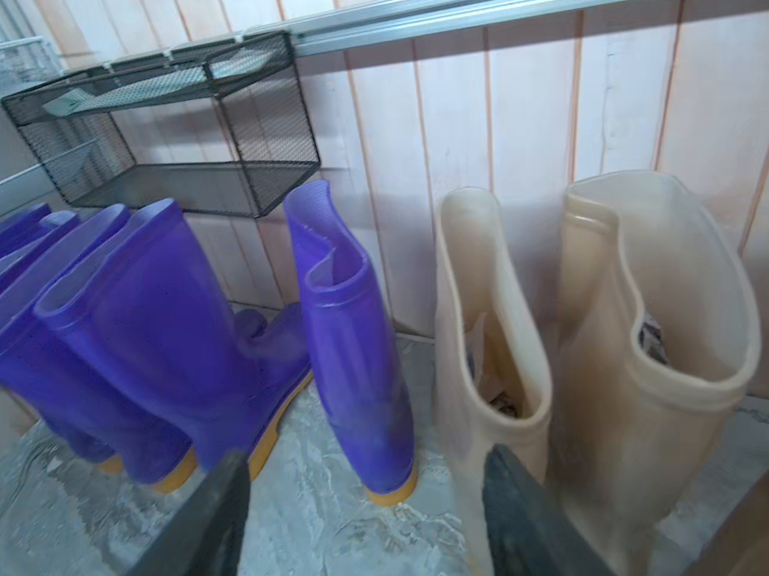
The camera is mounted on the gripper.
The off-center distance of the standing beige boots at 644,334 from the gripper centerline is 4.6 inches right.
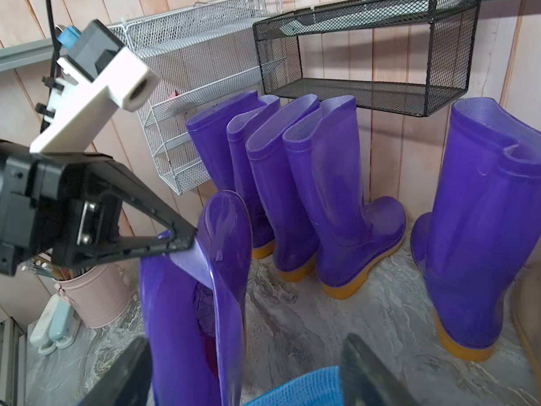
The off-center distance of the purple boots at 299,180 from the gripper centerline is 2.5 inches right.
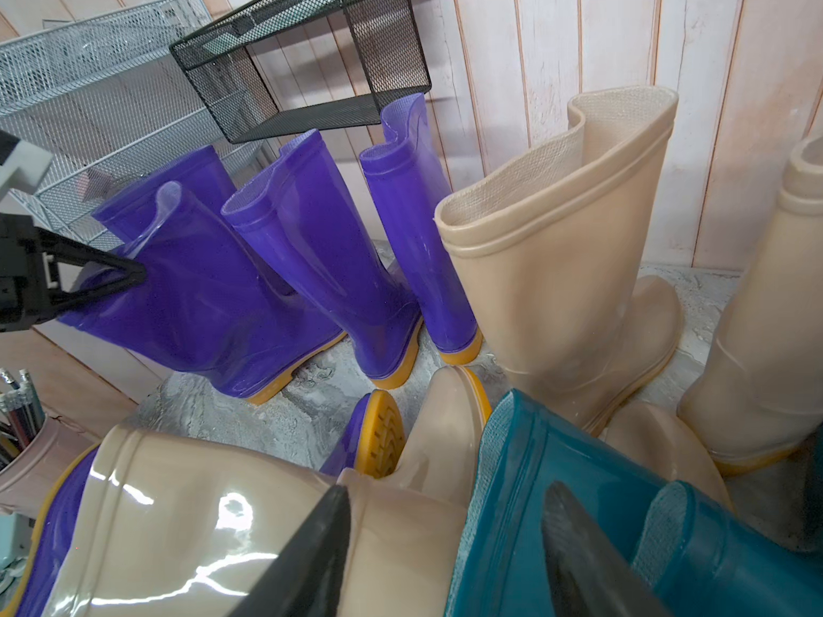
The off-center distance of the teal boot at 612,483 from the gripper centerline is 3.1 inches right.
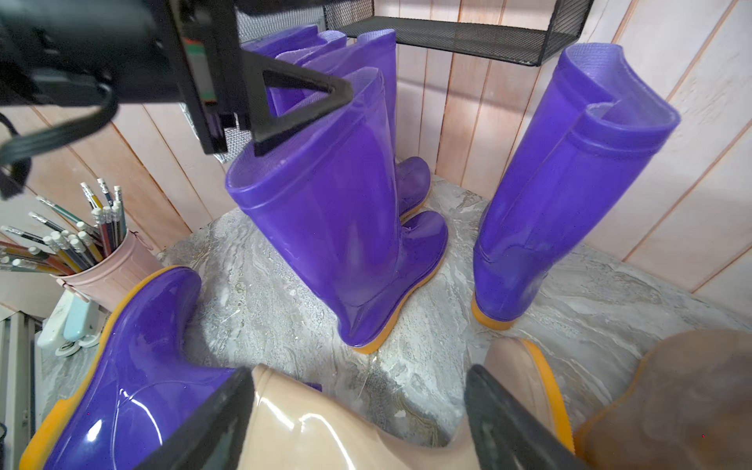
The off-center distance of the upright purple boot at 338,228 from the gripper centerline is 0.8 inches left.
